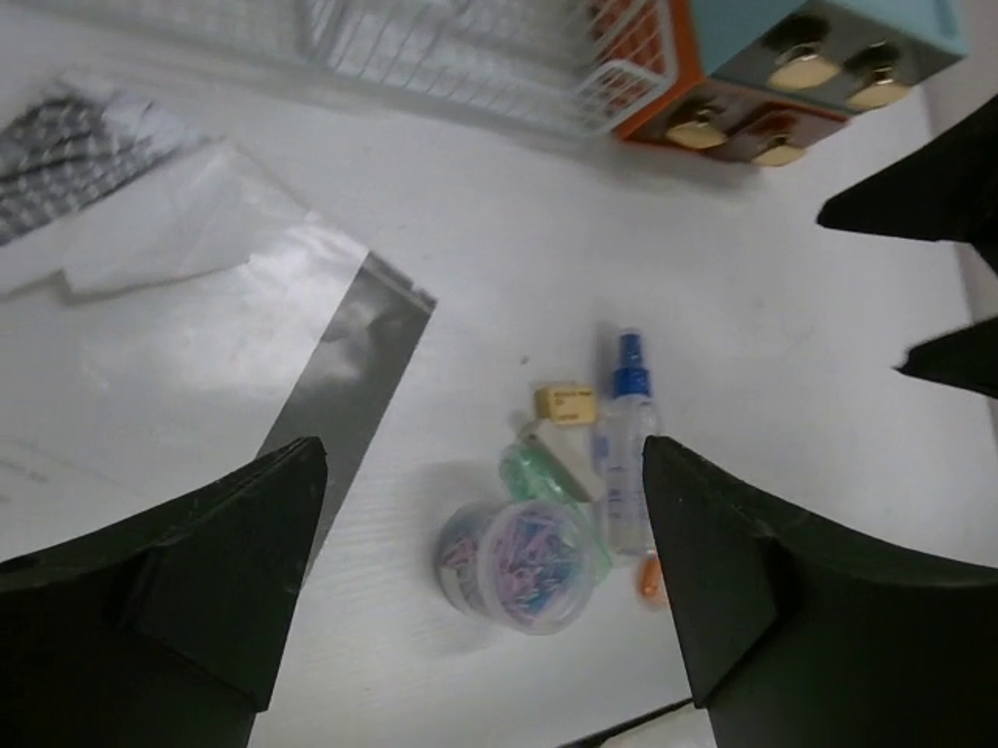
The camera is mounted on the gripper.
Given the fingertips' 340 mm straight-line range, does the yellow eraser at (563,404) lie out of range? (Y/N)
N

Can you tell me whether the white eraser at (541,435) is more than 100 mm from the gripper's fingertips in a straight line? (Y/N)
Y

